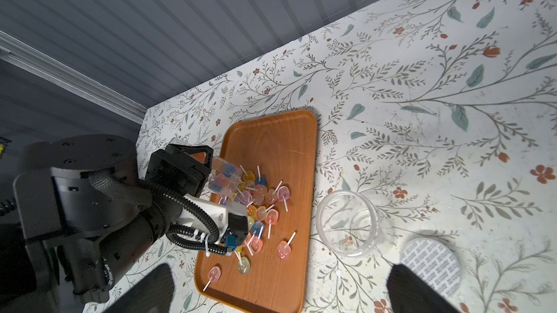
Query: sideways move needed to align with the brown tray at [272, 142] in millimeters? Answer in a sentence.
Result: The TCP must translate sideways to align with the brown tray at [272, 142], by 24 millimetres left.
